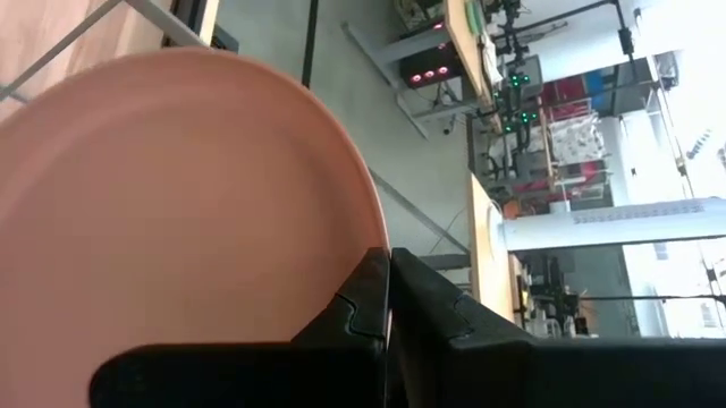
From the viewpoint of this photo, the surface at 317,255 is 13.6 centimetres away.
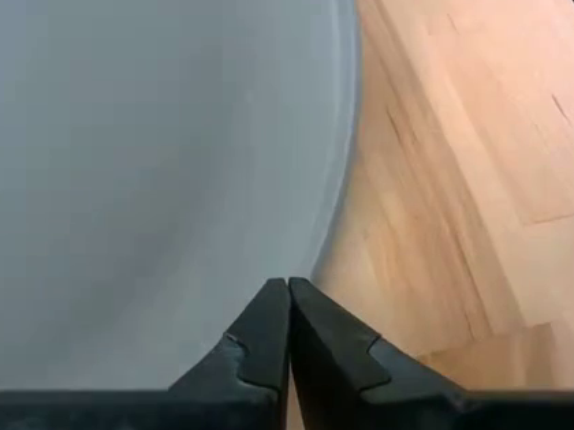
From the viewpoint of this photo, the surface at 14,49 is 14.0 centimetres away.
